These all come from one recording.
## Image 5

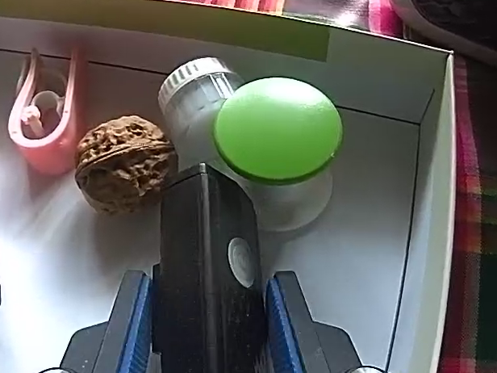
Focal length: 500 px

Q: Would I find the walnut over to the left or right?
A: left
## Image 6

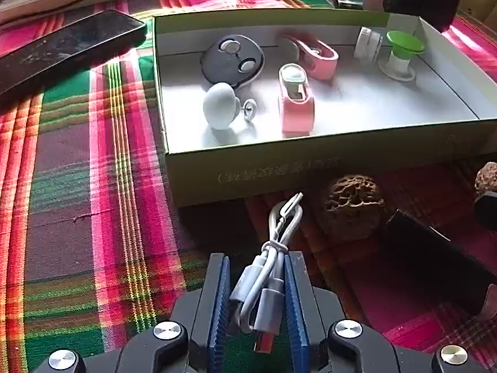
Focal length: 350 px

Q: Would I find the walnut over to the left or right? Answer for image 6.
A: right
